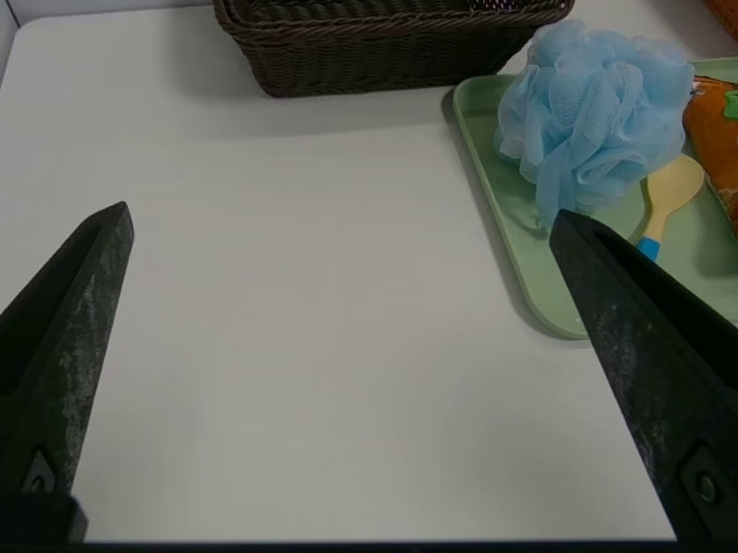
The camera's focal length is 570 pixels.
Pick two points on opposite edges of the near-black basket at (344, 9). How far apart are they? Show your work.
True span ≈ 28.0 cm
Edges: (214, 9), (571, 9)
Apparent span = 571 - 214 = 357 px
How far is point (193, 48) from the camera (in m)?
0.570
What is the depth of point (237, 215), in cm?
45.2
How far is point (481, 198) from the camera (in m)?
0.460
